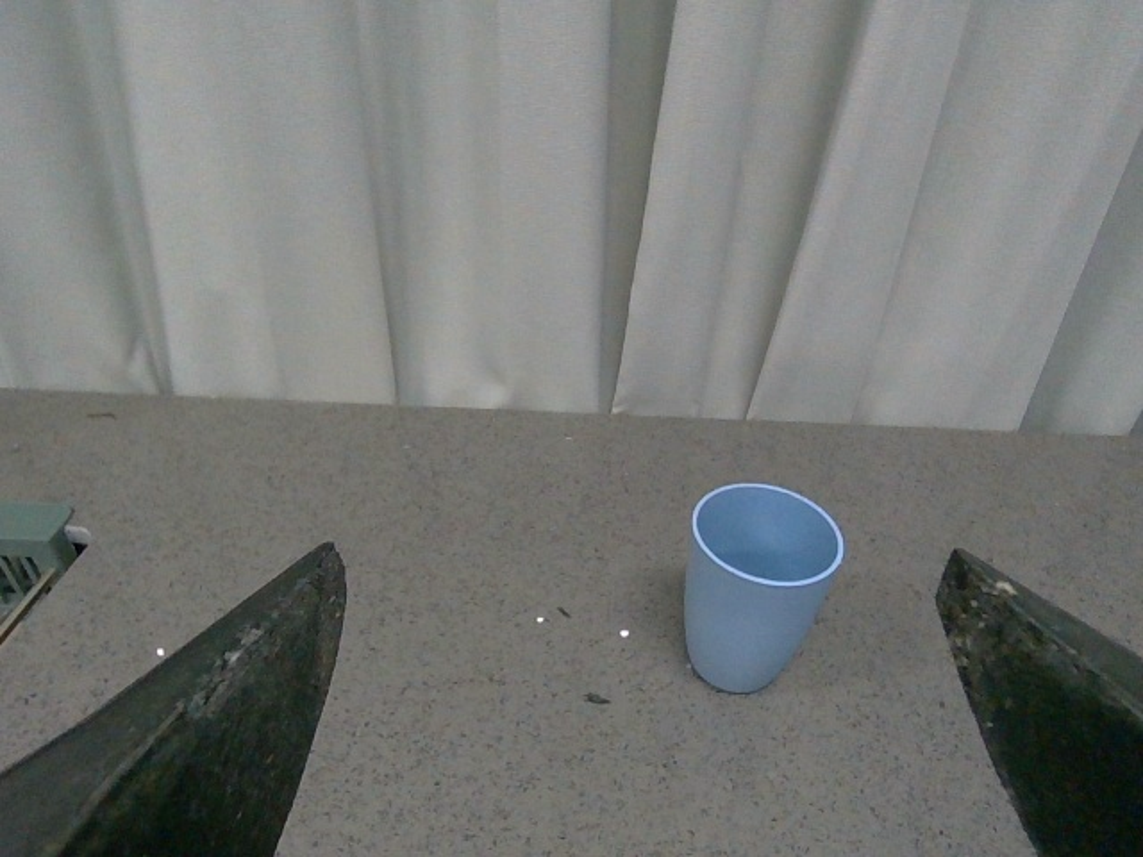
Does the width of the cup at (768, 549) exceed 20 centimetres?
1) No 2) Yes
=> 1
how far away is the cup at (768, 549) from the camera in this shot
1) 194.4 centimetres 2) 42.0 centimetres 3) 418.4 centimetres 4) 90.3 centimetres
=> 2
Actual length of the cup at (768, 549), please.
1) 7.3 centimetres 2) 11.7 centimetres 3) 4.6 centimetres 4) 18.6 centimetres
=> 2
